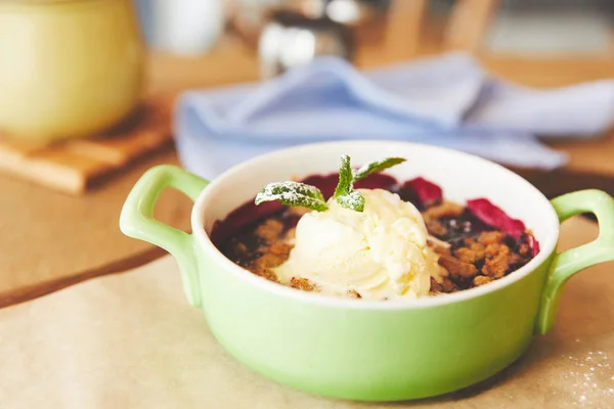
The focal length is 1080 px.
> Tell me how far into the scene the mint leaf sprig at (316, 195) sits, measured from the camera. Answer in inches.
14.9 inches.
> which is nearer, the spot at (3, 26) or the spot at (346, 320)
The spot at (346, 320).
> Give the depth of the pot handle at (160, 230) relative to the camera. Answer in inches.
14.6 inches.
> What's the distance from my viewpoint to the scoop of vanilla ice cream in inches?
14.6 inches.
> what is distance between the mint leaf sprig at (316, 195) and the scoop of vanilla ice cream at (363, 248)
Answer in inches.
1.0 inches.
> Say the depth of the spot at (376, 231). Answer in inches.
14.7 inches.
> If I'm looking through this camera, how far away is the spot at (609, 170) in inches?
20.8 inches.
